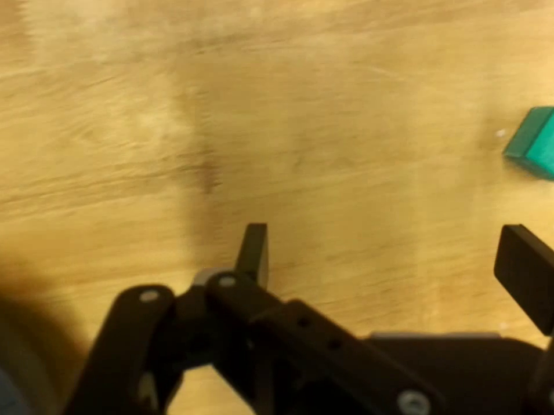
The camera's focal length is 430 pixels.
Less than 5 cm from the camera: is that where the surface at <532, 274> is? no
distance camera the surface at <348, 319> Estimated at 27.2 cm.
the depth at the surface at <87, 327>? Looks like 26.5 cm.
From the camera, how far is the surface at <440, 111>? I'd say 24.8 cm.
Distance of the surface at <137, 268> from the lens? Somewhere near 25.9 cm.
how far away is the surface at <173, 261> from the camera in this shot Estimated at 25.9 cm.
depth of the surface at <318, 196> I'd say 25.5 cm.
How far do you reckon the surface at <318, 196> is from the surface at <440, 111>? About 8.9 cm apart.
